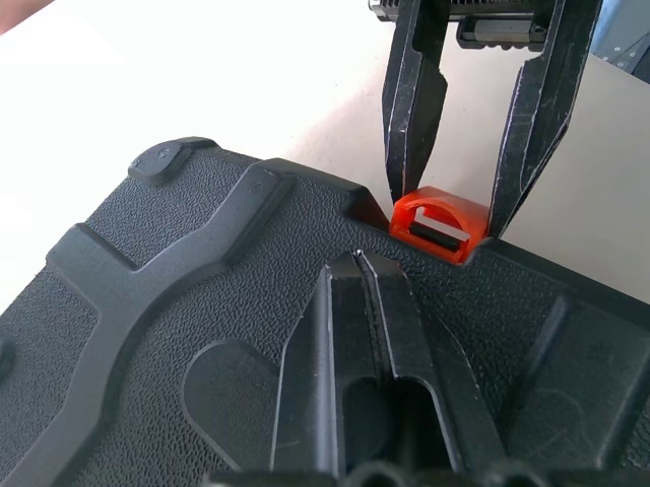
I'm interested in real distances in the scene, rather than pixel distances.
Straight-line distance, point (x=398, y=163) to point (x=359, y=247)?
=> 3.6 cm
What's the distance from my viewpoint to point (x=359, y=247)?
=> 11.1 cm
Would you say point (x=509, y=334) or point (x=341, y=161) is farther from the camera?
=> Point (x=341, y=161)
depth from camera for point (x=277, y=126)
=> 22.4 cm
